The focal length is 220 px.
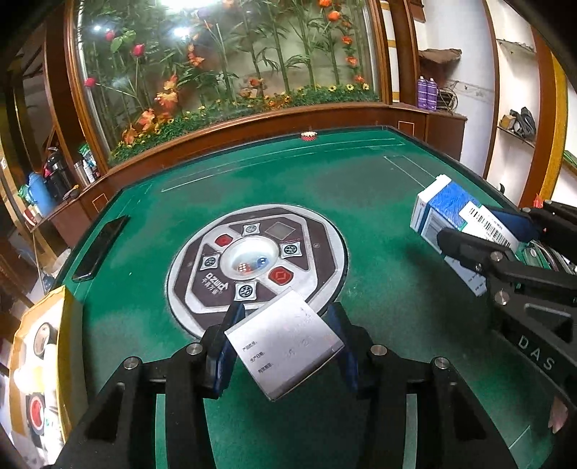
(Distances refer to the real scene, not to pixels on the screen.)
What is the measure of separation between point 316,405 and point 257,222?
213 millimetres

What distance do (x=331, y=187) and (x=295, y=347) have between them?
0.908ft

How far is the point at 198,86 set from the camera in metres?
0.900

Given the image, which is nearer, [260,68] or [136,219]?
[136,219]

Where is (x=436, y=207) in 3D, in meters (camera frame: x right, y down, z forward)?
(0.096, -0.026, 0.114)

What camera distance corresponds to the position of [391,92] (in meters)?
0.987

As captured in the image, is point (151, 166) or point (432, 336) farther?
point (151, 166)

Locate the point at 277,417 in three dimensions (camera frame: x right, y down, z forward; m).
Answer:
(-0.005, 0.112, 0.116)

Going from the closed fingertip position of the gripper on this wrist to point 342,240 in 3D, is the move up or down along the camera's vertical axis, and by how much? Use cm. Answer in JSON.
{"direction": "up", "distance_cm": 4.4}

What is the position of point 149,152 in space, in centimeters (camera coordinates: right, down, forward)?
(-77.0, -54.8, 100.2)

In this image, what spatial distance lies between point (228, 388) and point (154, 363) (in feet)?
0.290

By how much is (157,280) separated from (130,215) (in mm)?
252

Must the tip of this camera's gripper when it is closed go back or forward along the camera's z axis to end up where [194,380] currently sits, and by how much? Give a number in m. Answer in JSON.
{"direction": "back", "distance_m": 0.071}

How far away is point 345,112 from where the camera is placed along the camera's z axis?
1.051 meters

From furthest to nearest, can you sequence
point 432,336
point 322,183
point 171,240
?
point 322,183, point 171,240, point 432,336

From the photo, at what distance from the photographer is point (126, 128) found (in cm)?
93.7

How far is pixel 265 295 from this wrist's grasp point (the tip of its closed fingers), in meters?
0.065

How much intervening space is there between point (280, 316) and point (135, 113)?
145.0cm

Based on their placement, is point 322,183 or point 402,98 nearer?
point 322,183

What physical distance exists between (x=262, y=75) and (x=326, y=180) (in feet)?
3.509

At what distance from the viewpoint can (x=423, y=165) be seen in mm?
339

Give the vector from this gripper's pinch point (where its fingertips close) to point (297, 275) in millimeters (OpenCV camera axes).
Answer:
(12, -10, 72)

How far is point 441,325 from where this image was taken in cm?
13.9

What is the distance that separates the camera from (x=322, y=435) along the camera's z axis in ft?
0.336

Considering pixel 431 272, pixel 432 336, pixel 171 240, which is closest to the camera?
pixel 432 336

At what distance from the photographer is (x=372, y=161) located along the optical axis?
14.44 inches

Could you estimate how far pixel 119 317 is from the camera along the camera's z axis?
7.55 inches
